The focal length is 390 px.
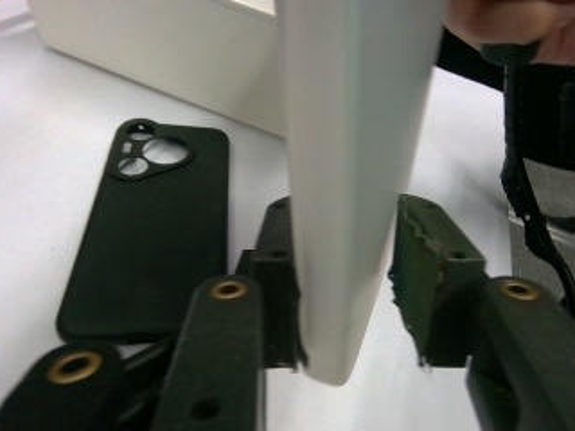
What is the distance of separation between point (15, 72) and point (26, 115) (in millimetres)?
58

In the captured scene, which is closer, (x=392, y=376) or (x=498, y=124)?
(x=392, y=376)

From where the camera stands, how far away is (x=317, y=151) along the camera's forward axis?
0.069 meters

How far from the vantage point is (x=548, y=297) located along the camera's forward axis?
0.067 m

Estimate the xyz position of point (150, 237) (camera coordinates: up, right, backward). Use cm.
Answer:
(-1.2, -7.6, -22.1)

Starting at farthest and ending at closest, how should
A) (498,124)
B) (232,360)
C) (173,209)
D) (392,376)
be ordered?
(498,124), (173,209), (392,376), (232,360)

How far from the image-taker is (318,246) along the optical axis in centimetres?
7.9

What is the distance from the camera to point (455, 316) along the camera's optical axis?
3.08 inches

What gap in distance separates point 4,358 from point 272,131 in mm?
215

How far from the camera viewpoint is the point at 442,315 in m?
0.079

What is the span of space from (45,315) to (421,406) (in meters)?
0.189

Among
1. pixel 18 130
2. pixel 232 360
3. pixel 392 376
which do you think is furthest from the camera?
pixel 18 130

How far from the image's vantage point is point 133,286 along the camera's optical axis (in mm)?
201

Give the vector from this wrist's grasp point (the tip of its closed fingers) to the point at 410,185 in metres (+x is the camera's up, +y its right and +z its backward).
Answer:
(0.031, 0.080, -0.189)

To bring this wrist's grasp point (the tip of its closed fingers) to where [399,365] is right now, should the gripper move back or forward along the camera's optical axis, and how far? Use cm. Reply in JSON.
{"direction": "forward", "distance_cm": 9.0}

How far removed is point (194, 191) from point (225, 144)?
0.051m

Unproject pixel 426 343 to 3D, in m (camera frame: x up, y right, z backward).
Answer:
(-0.028, 0.030, -0.082)

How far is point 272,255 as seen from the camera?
0.084 m

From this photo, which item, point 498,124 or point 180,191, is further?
point 498,124

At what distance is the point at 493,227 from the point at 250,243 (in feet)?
0.604

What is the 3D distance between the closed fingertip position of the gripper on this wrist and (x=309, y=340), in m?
0.033

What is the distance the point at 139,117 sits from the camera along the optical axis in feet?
1.000

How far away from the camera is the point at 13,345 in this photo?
0.184 metres

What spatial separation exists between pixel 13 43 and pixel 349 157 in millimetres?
388

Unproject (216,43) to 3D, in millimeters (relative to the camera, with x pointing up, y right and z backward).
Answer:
(118, -48, -271)

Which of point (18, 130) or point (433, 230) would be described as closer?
point (433, 230)

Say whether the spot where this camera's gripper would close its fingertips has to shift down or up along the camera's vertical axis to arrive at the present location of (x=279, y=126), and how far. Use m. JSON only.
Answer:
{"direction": "up", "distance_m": 0.076}
